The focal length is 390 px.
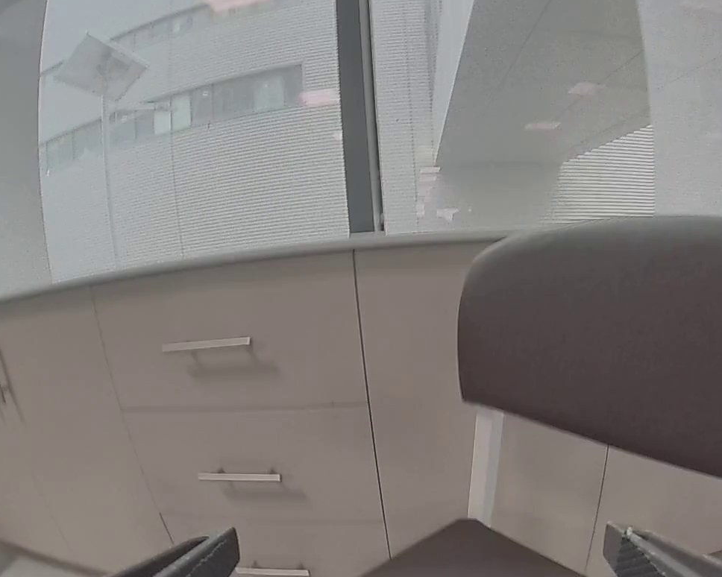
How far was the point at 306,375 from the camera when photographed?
1.806 ft

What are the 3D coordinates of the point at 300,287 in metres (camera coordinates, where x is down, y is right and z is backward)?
(-0.002, -0.083, -0.531)

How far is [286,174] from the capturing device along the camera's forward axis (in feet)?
3.29

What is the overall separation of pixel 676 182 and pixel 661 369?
32.98 inches

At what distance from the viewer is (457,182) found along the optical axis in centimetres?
92.6

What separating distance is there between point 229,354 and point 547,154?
0.85 m

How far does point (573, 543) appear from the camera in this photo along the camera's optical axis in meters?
0.53

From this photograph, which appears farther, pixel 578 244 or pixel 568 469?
pixel 568 469

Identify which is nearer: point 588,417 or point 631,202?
point 588,417

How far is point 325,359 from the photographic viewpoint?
0.54m

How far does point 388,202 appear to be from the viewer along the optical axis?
0.96m

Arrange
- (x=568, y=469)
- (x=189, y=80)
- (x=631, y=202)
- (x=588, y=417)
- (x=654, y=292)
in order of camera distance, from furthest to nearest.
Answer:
(x=189, y=80), (x=631, y=202), (x=568, y=469), (x=588, y=417), (x=654, y=292)

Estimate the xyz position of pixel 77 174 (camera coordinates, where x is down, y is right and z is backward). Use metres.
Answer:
(-0.392, -0.937, -1.126)

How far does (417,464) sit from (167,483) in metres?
0.47

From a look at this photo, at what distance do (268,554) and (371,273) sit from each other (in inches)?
22.28

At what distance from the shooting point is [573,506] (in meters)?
0.52

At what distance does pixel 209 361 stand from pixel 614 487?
688 millimetres

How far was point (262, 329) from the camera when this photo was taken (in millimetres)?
549

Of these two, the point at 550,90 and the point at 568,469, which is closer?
the point at 568,469

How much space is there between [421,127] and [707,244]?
80.0cm

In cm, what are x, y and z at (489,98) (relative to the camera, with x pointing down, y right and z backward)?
(-48.3, 30.7, -89.0)

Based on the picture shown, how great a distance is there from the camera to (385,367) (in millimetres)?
532

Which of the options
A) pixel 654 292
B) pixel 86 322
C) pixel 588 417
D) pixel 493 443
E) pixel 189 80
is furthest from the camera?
pixel 189 80
